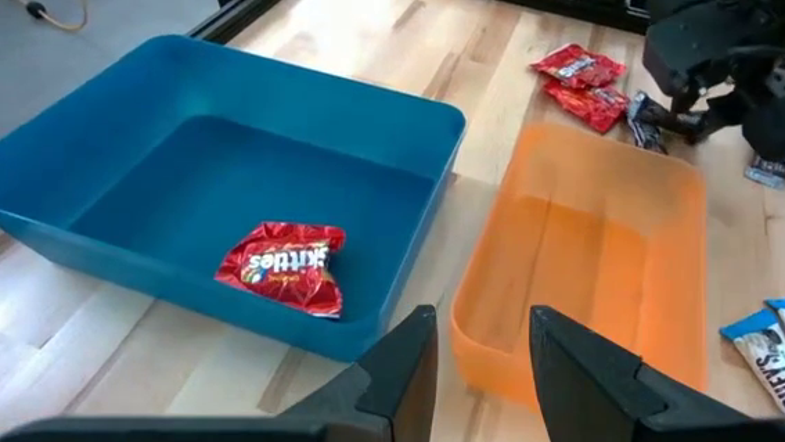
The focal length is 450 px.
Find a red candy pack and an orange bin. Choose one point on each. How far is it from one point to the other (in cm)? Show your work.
Red candy pack: pixel (276, 263), depth ~ 28.5 cm
Orange bin: pixel (589, 250), depth ~ 33.7 cm
Offset across the image ~ 21.6 cm
Depth offset = 33.7 - 28.5 = 5.2 cm
Total distance = sqrt(offset across the image**2 + depth offset**2) = sqrt(21.6**2 + 5.2**2) = 22.2 cm
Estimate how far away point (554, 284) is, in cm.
31.5
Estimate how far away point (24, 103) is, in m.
1.642
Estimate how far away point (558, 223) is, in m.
0.349
